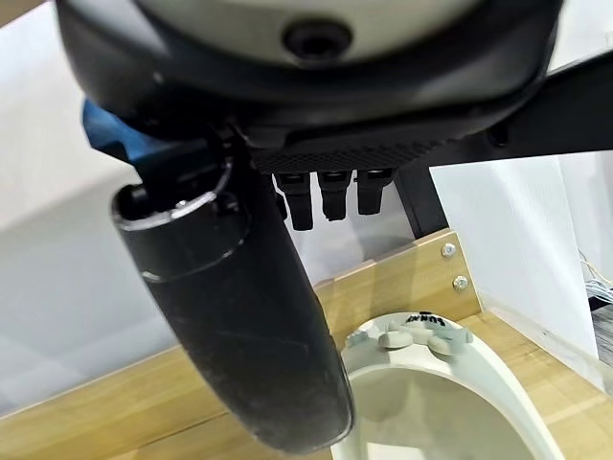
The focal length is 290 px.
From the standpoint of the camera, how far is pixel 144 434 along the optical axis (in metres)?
0.293

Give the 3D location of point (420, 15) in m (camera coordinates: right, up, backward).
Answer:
(0.018, 0.034, -0.045)

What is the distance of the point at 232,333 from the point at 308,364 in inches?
1.09

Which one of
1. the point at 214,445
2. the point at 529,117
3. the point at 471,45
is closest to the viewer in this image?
the point at 471,45

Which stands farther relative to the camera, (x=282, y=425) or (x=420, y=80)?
(x=282, y=425)

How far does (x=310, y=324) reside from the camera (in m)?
0.079

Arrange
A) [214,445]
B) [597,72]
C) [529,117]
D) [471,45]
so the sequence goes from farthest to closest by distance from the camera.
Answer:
1. [214,445]
2. [529,117]
3. [597,72]
4. [471,45]

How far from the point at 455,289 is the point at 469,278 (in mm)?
16

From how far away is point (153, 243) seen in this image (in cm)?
5.4

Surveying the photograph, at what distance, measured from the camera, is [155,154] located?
0.185 feet

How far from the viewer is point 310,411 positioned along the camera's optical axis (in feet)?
0.293

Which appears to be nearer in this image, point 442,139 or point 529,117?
point 442,139

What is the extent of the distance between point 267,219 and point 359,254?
211mm

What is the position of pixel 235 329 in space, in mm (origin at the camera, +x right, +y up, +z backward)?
(-16, -20, -65)

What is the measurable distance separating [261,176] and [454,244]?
23.5 centimetres

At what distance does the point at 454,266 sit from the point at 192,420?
11.39 inches

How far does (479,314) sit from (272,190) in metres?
0.269

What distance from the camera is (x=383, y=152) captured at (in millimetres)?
74

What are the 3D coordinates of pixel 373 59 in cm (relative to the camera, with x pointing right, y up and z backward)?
(1.1, 3.0, -4.9)

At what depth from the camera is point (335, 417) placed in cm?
9.6

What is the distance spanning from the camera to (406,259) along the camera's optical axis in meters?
0.254

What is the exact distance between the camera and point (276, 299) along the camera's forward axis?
6.9 cm
